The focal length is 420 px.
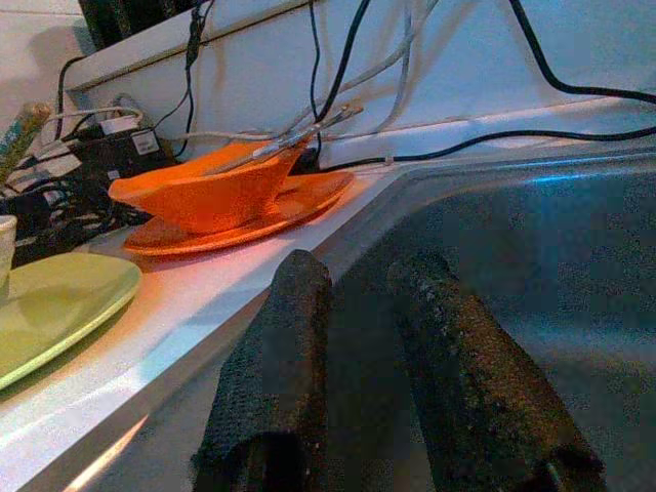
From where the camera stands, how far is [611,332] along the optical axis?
0.335 meters

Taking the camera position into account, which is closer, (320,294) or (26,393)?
(320,294)

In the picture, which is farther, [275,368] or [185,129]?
[185,129]

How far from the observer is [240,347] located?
68 mm

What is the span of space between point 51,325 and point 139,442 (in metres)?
0.150

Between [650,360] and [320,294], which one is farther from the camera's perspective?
[650,360]

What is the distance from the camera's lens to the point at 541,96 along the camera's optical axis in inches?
15.12

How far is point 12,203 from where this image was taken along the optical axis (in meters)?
0.444

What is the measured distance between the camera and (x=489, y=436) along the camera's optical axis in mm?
56

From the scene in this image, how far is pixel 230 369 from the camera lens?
0.065 metres

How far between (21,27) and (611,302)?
0.905m

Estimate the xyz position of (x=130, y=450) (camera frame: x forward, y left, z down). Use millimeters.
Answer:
(147, 70, 74)

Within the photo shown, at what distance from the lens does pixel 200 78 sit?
58.2 centimetres

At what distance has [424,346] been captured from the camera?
7.6 cm

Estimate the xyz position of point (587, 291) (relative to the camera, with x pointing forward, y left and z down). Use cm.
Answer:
(33.4, -21.3, 4.0)

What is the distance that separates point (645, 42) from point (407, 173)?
21.3cm

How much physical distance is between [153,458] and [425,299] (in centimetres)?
12.0

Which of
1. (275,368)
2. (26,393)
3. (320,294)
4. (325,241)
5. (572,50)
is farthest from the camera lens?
(572,50)

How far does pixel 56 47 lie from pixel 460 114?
0.707m

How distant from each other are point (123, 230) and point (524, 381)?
50.2cm

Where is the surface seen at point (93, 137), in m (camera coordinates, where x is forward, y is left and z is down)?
(0.612, 0.347, -0.155)

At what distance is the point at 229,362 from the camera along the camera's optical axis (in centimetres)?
6.6

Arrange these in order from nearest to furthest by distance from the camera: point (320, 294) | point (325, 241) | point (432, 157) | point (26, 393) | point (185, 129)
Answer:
1. point (320, 294)
2. point (26, 393)
3. point (325, 241)
4. point (432, 157)
5. point (185, 129)
